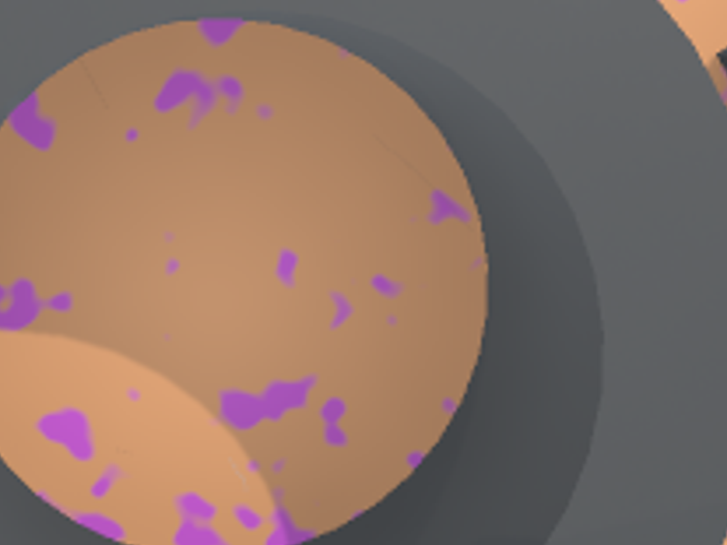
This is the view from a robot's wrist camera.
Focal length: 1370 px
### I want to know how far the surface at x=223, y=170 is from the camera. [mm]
Maybe 188 mm.

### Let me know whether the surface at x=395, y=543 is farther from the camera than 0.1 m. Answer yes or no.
Yes

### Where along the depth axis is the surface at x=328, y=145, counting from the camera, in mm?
Maybe 190 mm.

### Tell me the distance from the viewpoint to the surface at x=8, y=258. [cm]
18.5 cm from the camera.

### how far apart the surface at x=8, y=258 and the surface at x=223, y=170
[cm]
Approximately 3.2 cm.

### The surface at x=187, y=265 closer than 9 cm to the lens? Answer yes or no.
No

